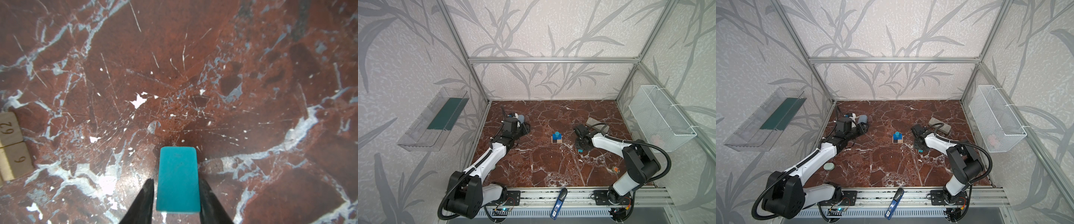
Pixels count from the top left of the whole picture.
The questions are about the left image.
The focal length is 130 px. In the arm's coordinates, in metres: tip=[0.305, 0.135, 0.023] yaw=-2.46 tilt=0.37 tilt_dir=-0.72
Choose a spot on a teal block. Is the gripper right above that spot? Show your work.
Teal block: at (177, 178)
Where the gripper would land: (173, 185)
Error right in the picture ≈ 0.003 m
Error up in the picture ≈ 0.007 m
Picture right, in the arm's axes = (cos(yaw), sin(yaw)) = (cos(-2.46), sin(-2.46)) = (-0.777, -0.630)
Picture up, in the arm's axes = (-sin(yaw), cos(yaw)) = (0.630, -0.777)
Move = error right × picture right + error up × picture up = 0.003 × (-0.777, -0.630) + 0.007 × (0.630, -0.777) = (0.002, -0.007) m
Target = tip + move = (0.305, 0.135) + (0.002, -0.007) = (0.307, 0.128) m
Distance to move = √(0.002² + (-0.007)²) = 0.007 m
Lined up (within 0.02 m)? 0.007 < 0.02, so yes
